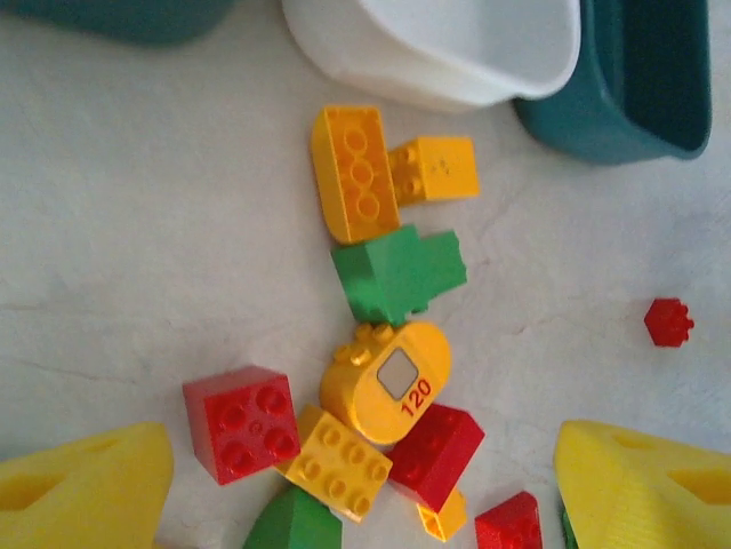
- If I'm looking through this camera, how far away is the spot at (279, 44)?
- 21.9 centimeters
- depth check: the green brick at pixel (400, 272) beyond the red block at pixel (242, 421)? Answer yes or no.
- Yes
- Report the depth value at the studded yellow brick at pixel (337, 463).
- 19.8 centimeters
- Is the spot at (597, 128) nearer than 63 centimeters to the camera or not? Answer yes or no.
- Yes
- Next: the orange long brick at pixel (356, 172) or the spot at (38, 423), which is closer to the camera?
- The spot at (38, 423)
